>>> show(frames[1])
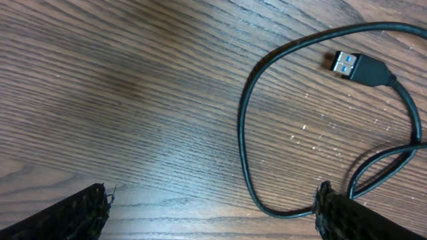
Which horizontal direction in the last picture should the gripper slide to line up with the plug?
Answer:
right
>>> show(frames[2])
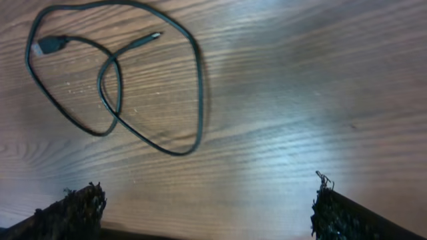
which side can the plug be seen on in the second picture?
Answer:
left
